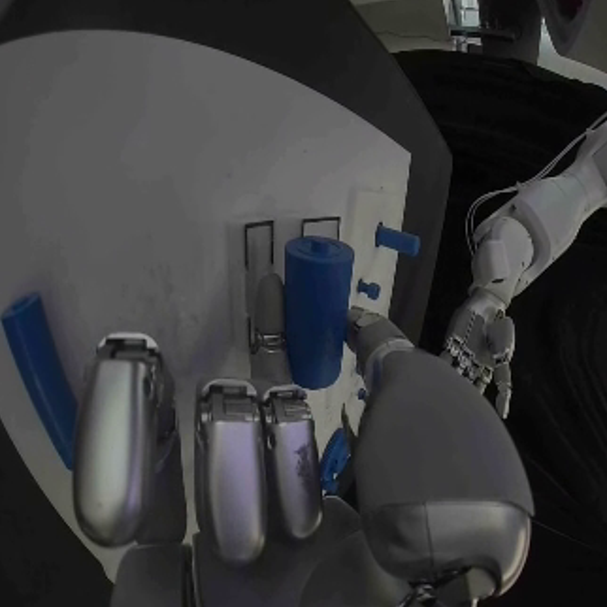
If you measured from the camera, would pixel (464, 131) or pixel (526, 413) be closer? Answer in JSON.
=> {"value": "pixel (526, 413)"}
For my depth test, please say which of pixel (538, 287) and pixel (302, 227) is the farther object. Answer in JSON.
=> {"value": "pixel (538, 287)"}
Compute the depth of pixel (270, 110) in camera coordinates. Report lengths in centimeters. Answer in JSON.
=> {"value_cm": 12.5}
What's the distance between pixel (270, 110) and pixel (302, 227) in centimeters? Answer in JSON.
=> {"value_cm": 5.5}
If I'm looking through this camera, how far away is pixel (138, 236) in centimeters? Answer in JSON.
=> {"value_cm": 8.7}
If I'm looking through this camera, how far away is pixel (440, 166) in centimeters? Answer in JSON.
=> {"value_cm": 47.3}
